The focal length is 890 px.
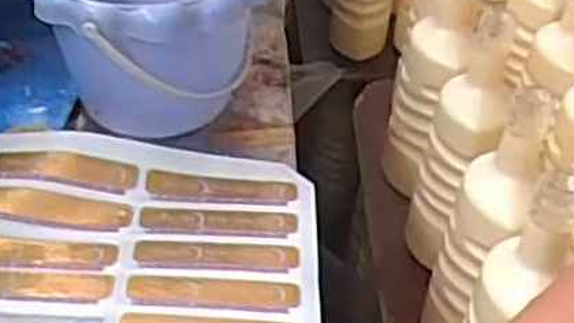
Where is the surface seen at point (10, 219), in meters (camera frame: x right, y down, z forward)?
(-0.162, 0.034, 0.510)

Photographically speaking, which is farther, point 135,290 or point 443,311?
point 443,311

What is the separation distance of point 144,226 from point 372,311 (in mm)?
595

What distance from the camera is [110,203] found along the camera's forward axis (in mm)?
532

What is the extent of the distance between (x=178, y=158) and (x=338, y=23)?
0.674m

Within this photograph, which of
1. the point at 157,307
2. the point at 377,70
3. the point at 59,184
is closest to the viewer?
the point at 157,307

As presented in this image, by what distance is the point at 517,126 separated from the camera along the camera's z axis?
69.1 centimetres

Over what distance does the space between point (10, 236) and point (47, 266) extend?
0.032 metres

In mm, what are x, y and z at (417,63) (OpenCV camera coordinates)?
(128, -97, 904)

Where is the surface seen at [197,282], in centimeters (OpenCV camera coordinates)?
(-4.9, 6.6, 49.1)

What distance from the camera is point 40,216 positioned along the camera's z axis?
20.34 inches

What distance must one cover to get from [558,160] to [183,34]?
461 millimetres

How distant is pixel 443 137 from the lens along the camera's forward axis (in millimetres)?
820

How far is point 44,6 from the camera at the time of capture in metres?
0.510

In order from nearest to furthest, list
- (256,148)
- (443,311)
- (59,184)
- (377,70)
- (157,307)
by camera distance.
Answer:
(157,307) → (59,184) → (256,148) → (443,311) → (377,70)

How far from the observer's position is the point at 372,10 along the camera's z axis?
1220 mm

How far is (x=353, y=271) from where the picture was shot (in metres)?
1.074

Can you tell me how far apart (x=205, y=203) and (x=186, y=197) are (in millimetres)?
12

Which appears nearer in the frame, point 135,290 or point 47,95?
point 135,290

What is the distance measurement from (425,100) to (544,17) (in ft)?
0.582

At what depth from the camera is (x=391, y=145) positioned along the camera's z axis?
3.232 ft

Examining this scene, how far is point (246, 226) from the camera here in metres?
0.532
